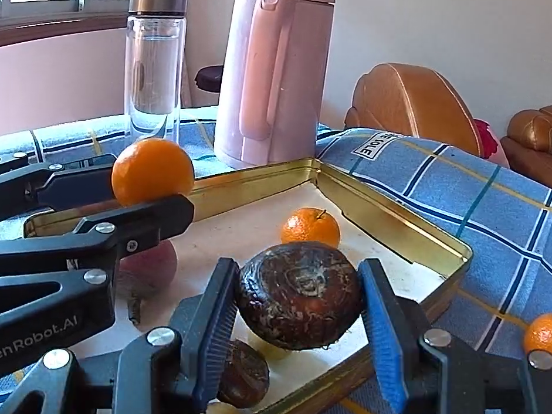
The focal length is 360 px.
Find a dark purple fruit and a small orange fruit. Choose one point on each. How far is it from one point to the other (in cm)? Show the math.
Dark purple fruit: pixel (299, 294), depth ≈ 10.0 cm
Small orange fruit: pixel (152, 169), depth ≈ 14.8 cm
Difference in the image plane ≈ 7.3 cm
Depth difference = 14.8 − 10.0 = 4.8 cm
Distance = √(difference in the image plane² + depth difference²) = √(7.3² + 4.8²) = 8.7 cm
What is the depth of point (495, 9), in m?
2.08
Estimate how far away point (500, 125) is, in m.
2.40
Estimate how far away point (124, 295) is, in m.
0.22
